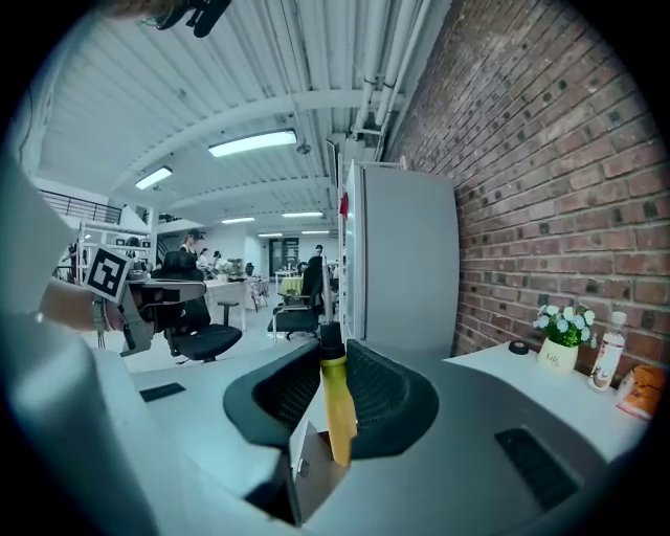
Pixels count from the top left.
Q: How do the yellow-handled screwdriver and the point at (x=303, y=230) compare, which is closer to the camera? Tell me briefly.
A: That's the yellow-handled screwdriver.
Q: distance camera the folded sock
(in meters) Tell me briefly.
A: The camera can't see the folded sock from here.
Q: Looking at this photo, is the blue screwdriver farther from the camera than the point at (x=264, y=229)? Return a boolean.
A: This image doesn't seem to have a blue screwdriver in it.
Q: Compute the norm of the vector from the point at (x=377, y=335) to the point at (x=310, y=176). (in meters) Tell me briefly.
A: Close to 3.314 meters.
